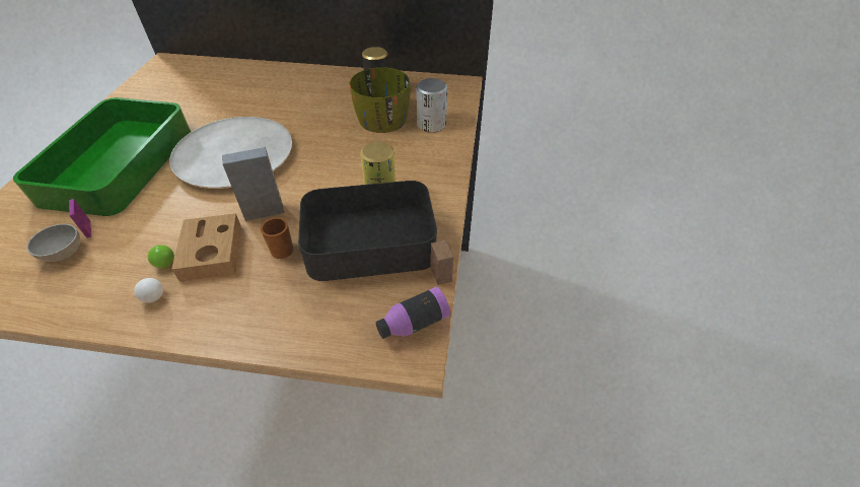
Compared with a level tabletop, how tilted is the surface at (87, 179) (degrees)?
0
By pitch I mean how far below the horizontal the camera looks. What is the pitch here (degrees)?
47
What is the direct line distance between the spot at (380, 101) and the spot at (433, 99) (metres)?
0.12
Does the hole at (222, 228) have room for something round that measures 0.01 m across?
yep
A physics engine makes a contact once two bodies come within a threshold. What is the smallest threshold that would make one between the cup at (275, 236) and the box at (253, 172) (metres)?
0.08
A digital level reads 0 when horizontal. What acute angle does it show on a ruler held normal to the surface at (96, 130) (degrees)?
0
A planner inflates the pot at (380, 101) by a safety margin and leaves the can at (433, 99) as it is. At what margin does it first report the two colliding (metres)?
0.02
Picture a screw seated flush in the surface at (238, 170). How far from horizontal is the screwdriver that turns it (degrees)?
0
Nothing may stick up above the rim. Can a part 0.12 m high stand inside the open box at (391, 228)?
nope
